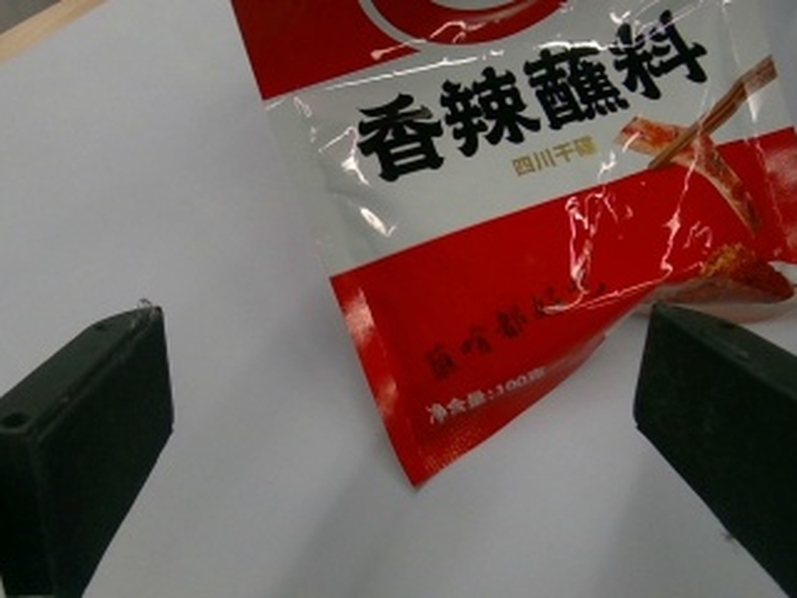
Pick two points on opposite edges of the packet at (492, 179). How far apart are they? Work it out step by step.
Physical size ~ 15.5 cm
Opposite edges: (317, 246), (775, 72)
Size in pixels = sqrt((775 - 317)**2 + (246 - 72)**2) = 490 px
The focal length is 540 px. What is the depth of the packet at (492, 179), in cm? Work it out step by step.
Distance from the camera = focal length * physical size / size in pixels = 540 * 15.5 / 490 = 17.1 cm
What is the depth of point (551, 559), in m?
0.146
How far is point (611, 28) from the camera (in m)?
0.170
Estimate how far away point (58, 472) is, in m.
0.064
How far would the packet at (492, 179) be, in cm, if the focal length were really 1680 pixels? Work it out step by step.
Distance from the camera = focal length * physical size / size in pixels = 1680 * 15.5 / 490 = 53.1 cm
